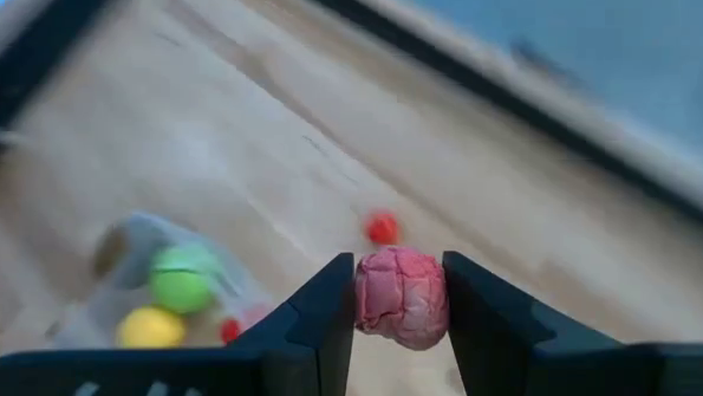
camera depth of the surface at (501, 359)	66 mm.
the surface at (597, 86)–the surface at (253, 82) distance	294 mm.
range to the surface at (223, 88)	379 mm.
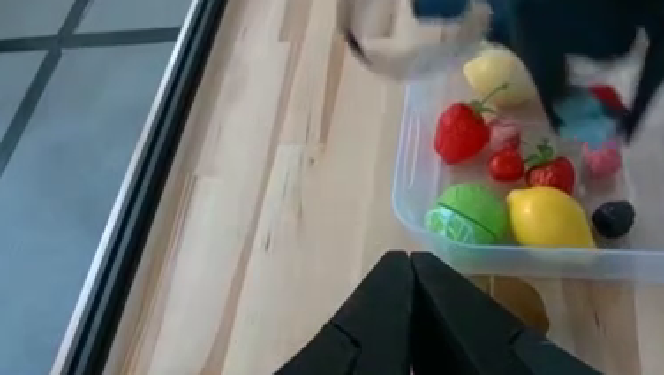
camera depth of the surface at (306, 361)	64 mm.
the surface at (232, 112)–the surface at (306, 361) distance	460 mm.
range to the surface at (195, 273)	440 mm.
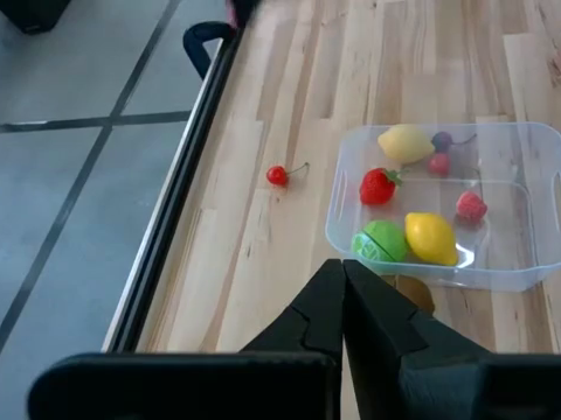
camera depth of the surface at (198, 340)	399 mm.
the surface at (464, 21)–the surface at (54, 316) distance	1677 mm.
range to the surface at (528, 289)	321 mm.
